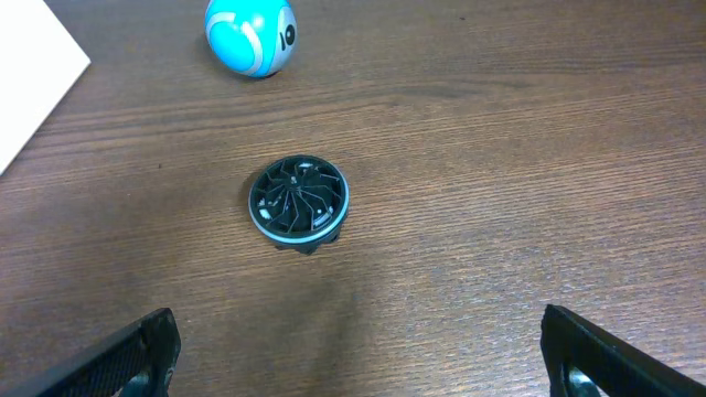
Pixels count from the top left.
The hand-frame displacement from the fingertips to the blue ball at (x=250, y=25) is 6.2 cm to the left, 7.6 cm up and 17.0 cm forward.
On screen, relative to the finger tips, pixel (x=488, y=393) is lower.
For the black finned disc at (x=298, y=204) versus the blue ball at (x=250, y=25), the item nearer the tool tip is the black finned disc.
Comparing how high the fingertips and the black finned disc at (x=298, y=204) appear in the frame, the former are lower.
